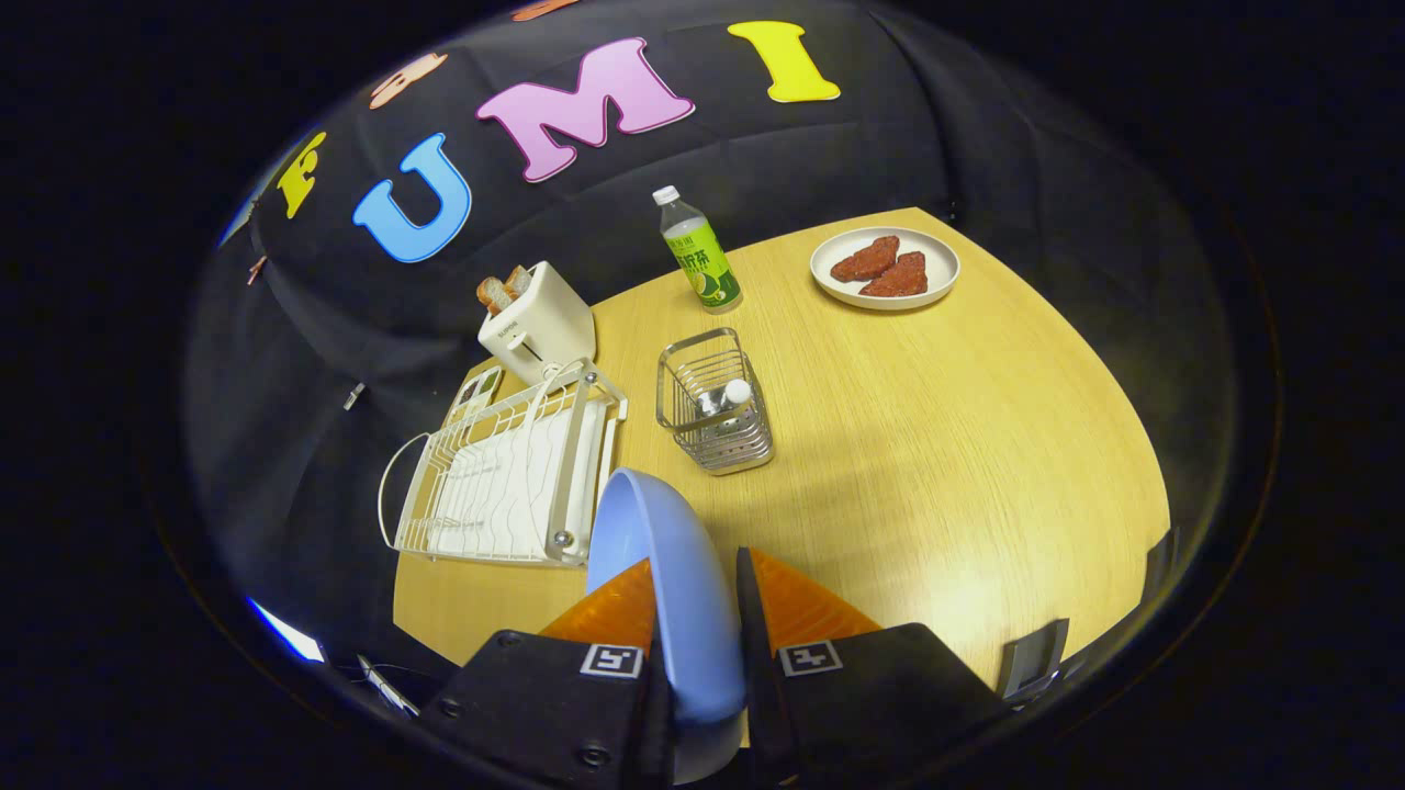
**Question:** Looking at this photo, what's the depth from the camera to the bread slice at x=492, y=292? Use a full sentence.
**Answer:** The z-distance from the camera to the bread slice at x=492, y=292 is 17.8 inches.

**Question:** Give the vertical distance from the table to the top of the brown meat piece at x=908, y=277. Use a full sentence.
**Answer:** The top of the brown meat piece at x=908, y=277 is 0.8 inches above the table.

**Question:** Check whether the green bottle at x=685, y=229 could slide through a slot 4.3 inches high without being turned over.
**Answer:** nope

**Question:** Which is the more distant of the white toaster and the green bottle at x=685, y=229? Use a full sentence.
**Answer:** Of the white toaster and the green bottle at x=685, y=229, the camera is farther from the white toaster.

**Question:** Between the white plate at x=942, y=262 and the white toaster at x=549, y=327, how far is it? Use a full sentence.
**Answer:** From the white toaster at x=549, y=327 to the white plate at x=942, y=262 it is 21.4 inches.

